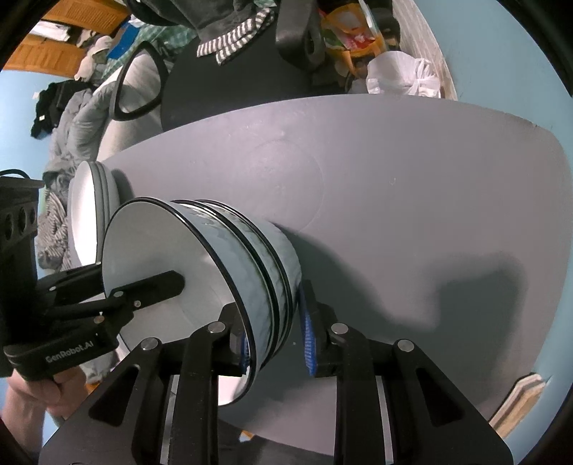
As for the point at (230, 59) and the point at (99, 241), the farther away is the point at (230, 59).
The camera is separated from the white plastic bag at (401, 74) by 34 cm.
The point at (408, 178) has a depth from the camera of 12 cm.
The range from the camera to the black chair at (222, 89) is 42 cm.
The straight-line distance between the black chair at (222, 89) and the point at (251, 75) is 8 cm.
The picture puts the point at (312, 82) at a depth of 35 cm.
